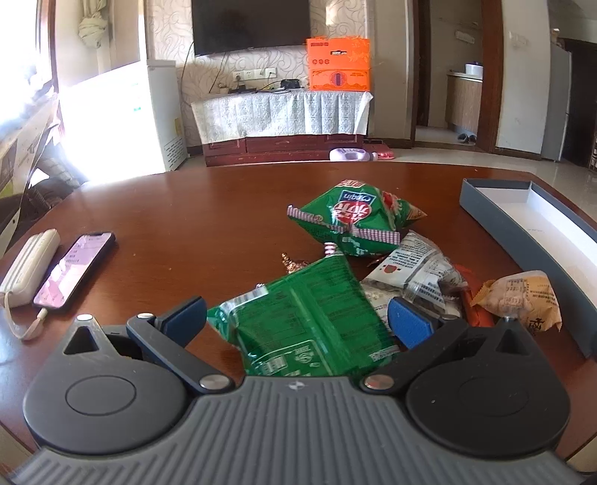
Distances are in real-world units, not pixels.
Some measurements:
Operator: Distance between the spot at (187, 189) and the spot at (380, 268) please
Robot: 0.390 metres
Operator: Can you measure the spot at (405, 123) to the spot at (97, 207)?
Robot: 2.322 metres
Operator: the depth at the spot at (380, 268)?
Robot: 0.221 metres
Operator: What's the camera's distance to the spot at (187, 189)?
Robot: 0.481 metres
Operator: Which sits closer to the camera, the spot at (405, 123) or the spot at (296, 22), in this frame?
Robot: the spot at (296, 22)
